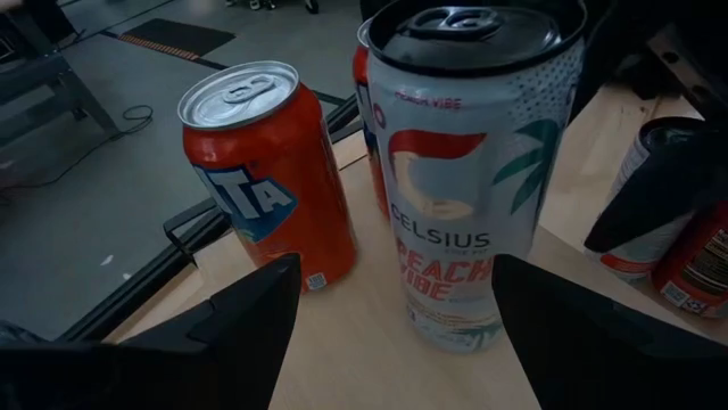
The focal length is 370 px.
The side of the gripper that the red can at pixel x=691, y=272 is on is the right.
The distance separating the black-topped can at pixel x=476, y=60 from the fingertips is 6.1 cm.
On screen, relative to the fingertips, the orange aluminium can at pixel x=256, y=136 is higher.
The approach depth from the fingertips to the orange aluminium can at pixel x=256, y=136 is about 5.4 cm.
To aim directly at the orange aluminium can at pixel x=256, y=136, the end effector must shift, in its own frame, up.
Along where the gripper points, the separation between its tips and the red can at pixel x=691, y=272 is 16.3 cm.
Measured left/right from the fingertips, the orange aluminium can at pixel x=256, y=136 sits 5.5 cm left.
